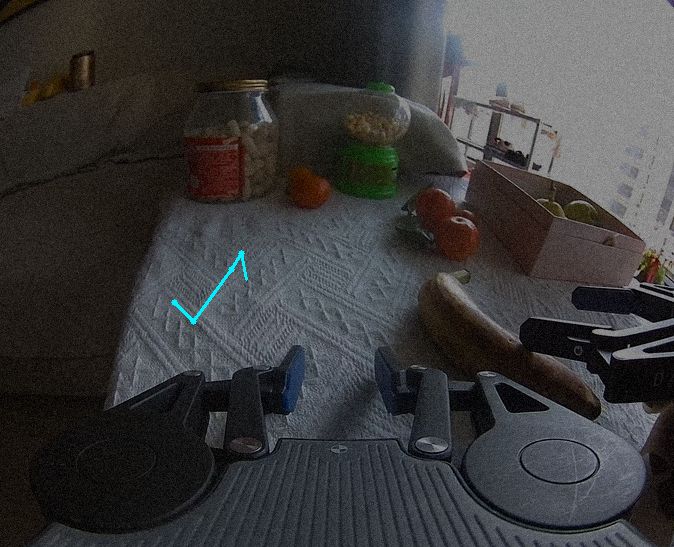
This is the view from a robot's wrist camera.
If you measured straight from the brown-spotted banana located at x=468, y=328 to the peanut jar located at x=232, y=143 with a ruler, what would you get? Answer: 28.3 centimeters
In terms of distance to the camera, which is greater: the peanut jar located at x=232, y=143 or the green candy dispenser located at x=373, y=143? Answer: The green candy dispenser
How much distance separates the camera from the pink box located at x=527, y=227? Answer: 27.2 centimeters
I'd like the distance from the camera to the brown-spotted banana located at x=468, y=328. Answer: 15.9 centimeters
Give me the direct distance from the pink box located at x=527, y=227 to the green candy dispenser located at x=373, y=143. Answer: 20.5 centimeters
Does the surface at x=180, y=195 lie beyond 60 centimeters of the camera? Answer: No
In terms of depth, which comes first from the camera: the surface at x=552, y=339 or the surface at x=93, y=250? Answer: The surface at x=552, y=339
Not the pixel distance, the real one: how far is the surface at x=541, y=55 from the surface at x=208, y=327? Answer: 279.0 centimeters
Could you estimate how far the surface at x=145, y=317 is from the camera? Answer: 17.7 centimeters
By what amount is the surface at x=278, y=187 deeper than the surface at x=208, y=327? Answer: 20.6 centimeters
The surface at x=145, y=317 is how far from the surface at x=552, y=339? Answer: 23.8 centimeters
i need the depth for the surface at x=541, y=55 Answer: 158.3 centimeters
